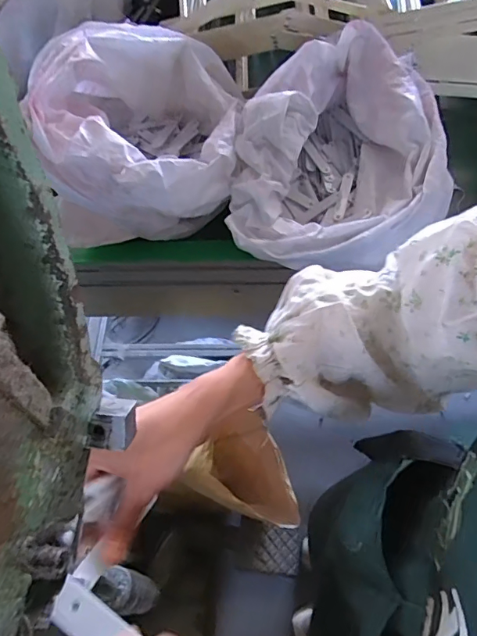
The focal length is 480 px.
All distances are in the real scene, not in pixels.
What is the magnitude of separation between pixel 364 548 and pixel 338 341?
0.231 m

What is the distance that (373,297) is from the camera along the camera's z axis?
0.369 metres

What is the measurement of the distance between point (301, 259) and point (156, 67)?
38.3 centimetres

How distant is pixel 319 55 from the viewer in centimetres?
73.8

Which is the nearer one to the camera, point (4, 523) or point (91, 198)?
point (4, 523)

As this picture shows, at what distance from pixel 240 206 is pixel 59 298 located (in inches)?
19.75

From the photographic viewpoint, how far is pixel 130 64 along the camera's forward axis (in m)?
0.714

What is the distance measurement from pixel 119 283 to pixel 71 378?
599mm

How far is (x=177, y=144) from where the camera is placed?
0.826 metres

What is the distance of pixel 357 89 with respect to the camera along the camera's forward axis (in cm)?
78.3

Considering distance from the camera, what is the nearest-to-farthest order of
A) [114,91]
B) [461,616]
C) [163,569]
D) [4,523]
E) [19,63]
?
[4,523]
[461,616]
[114,91]
[19,63]
[163,569]

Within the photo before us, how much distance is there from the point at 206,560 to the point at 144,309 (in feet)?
2.165

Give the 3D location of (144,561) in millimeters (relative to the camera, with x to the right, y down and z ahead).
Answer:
(-218, 563, 1110)

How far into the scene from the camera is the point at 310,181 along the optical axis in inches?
31.34

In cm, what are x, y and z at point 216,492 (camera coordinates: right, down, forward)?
(-4.6, 36.5, 100.1)

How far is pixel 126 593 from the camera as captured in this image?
0.390 metres

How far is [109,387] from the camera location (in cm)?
133.8

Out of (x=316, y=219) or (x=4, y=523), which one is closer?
(x=4, y=523)

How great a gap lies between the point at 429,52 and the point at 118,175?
587mm

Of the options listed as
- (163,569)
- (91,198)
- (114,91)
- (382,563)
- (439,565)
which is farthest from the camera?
(163,569)

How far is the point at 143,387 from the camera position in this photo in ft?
4.551

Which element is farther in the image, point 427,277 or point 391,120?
point 391,120

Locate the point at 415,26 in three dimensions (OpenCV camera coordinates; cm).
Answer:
(28.9, -47.5, 78.2)
